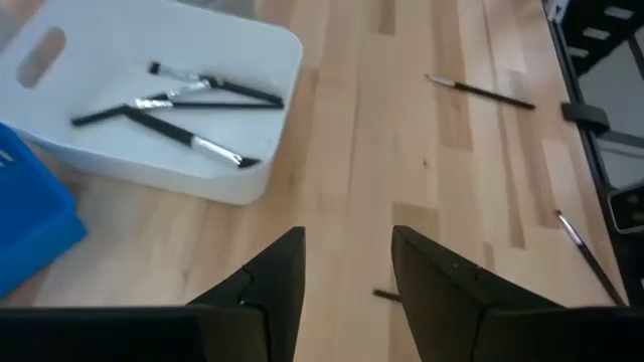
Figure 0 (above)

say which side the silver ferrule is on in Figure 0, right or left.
left
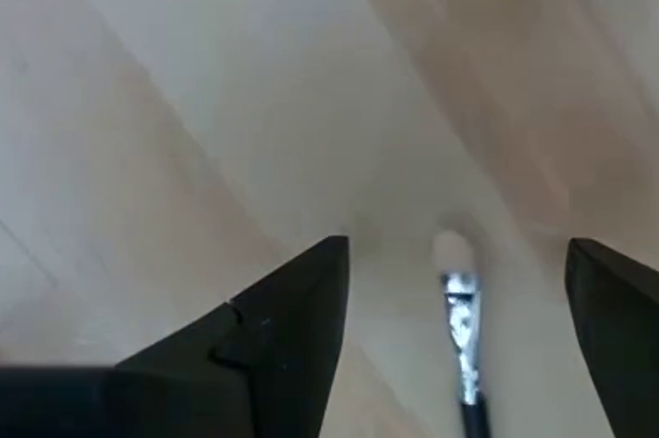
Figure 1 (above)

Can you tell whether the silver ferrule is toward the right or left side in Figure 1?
right
